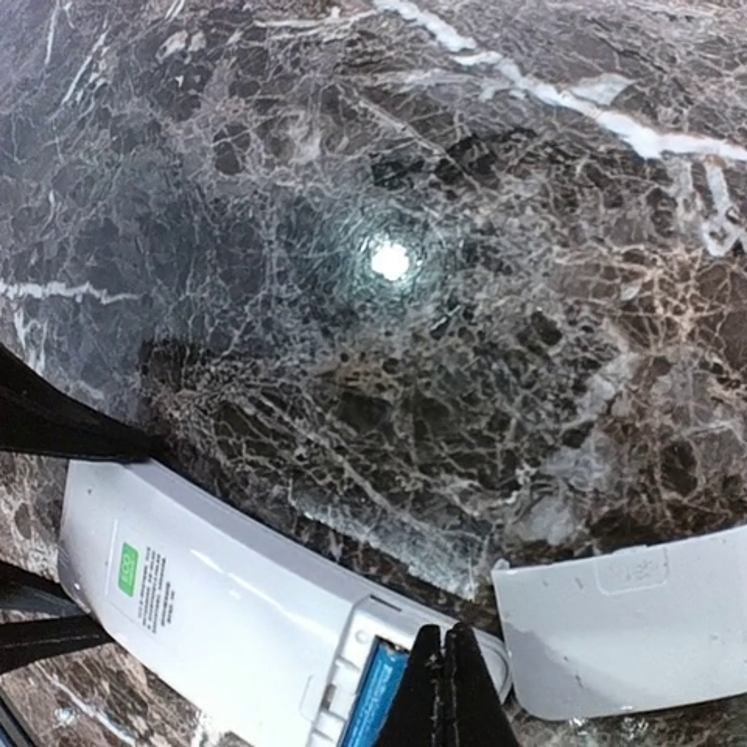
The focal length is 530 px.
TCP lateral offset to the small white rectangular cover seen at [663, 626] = right by 4 cm
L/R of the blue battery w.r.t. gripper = left
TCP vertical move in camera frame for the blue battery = down
